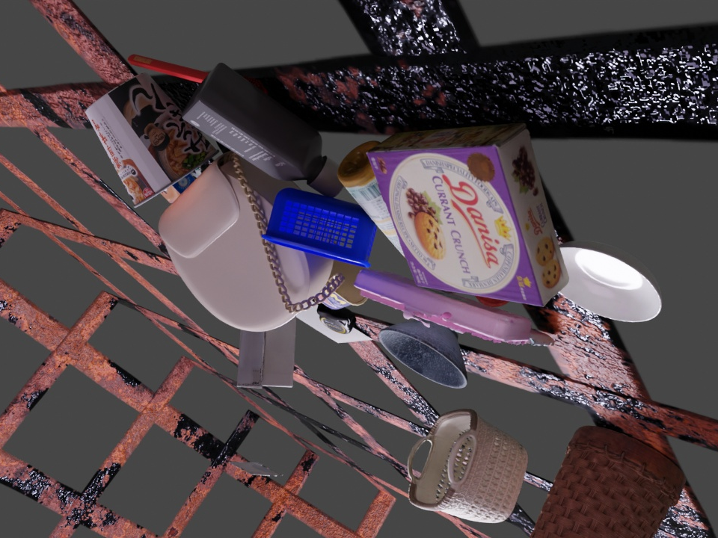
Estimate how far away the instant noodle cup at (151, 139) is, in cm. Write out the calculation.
Edges: (121, 84), (177, 182)
Real size ≈ 13.6 cm
Size in pixels = sqrt((177 - 121)^2 + (182 - 84)^2) = 113 px
Focal length ≈ 690 px
Distance from the camera = focal length * real size / size in pixels = 690 * 13.6 / 113 = 83.0 cm
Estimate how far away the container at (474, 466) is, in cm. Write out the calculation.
Edges: (406, 464), (527, 464)
Real size ≈ 21.6 cm
Size in pixels = 527 - 406 = 121 px
Distance from the camera = focal length * real size / size in pixels = 690 * 21.6 / 121 = 123.2 cm
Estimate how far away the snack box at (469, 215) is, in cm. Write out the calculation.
Edges: (368, 153), (566, 282)
Real size ≈ 20.1 cm
Size in pixels = sqrt((566 - 368)^2 + (282 - 153)^2) = 236 px
Distance from the camera = focal length * real size / size in pixels = 690 * 20.1 / 236 = 58.8 cm
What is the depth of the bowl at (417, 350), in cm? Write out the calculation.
Edges: (379, 332), (467, 376)
Real size ≈ 13.5 cm
Size in pixels = sqrt((467 - 379)^2 + (376 - 332)^2) = 98 px
Distance from the camera = focal length * real size / size in pixels = 690 * 13.5 / 98 = 95.1 cm
